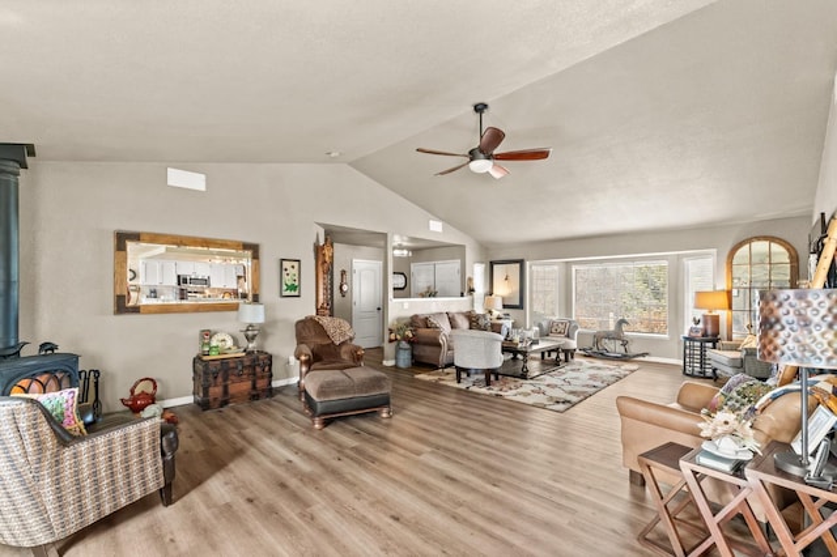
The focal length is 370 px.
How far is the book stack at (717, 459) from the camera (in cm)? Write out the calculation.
Opposite edges: (695, 456), (741, 468)
Physical span ~ 21.7 cm
Apparent span = sqrt((741 - 695)**2 + (468 - 456)**2) = 48 px
Depth = focal length * physical span / apparent span = 370 * 21.7 / 48 = 167.3 cm
